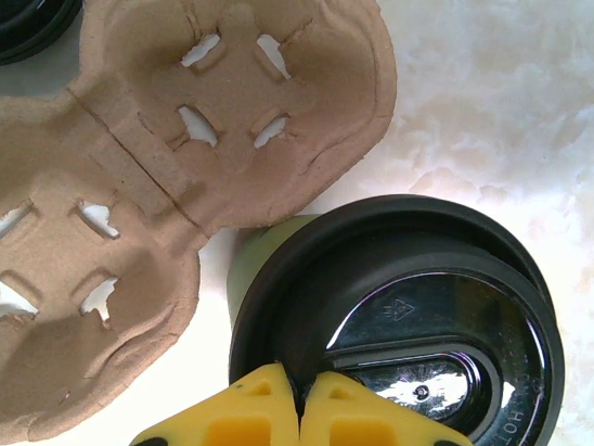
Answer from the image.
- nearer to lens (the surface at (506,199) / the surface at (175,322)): surface at (175,322)
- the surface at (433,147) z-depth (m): 0.233
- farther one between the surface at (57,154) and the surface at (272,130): surface at (272,130)
